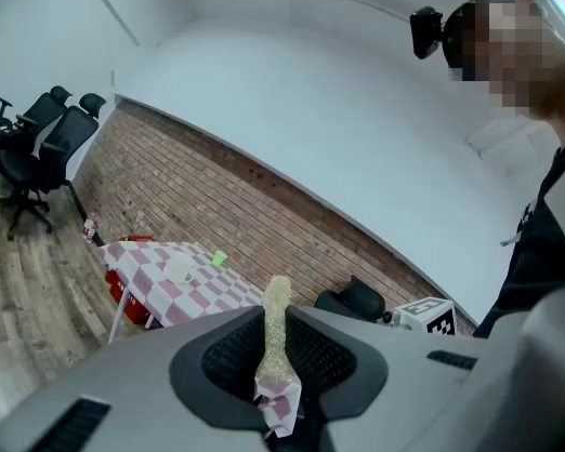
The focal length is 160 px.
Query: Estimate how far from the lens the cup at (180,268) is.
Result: 50.3 centimeters
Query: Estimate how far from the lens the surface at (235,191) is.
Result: 109.1 centimeters
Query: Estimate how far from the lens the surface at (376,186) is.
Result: 92.1 centimeters
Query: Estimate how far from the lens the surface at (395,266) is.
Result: 102.9 centimeters
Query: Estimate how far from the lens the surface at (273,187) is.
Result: 109.1 centimeters
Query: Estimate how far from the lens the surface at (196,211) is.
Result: 108.0 centimeters
